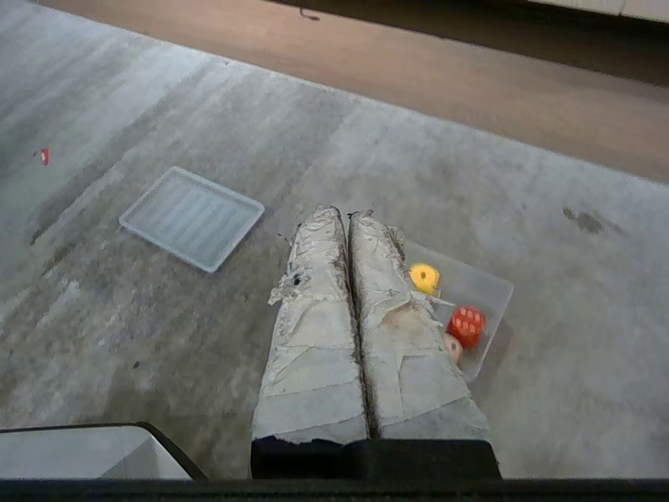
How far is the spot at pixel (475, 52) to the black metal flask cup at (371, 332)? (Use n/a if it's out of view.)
n/a
